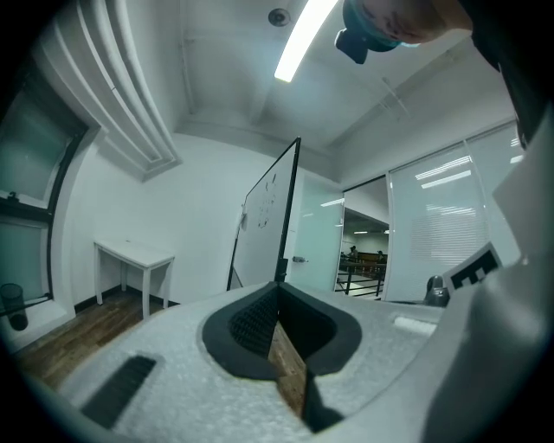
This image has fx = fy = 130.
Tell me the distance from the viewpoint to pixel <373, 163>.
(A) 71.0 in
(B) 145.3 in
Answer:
A
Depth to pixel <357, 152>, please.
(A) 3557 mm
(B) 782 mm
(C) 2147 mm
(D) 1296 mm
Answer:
C
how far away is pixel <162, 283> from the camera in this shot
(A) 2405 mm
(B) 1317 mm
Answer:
B
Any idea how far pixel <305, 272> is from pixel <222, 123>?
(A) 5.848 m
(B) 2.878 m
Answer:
B
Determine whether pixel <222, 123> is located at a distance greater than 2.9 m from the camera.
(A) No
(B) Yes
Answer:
A
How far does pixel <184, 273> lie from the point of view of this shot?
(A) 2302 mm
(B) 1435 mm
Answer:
B
